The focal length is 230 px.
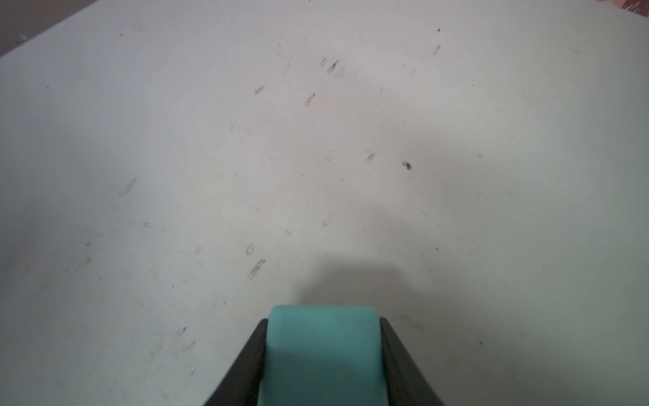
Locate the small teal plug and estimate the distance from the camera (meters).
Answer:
(323, 354), 0.077 meters

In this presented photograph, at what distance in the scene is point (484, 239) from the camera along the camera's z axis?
0.429 feet

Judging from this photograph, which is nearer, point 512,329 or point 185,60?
point 512,329

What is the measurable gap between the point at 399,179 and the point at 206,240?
0.399ft

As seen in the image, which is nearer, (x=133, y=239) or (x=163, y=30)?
(x=133, y=239)

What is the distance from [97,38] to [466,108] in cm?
31.1

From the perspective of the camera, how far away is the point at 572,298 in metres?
0.118

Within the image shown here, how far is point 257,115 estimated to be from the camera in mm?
164

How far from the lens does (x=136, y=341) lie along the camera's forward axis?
11.2cm

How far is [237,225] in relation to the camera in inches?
5.26

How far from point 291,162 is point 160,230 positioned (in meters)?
0.086

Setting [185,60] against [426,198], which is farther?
[185,60]

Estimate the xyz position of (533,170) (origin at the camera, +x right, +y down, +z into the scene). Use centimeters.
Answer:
(13.6, -1.8, 14.8)

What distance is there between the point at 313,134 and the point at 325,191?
0.042 m

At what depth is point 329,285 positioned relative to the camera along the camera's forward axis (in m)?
0.122

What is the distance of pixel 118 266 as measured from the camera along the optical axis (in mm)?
125

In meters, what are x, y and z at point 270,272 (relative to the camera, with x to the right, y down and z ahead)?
(-0.029, 0.037, 0.124)

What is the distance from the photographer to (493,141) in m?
0.156
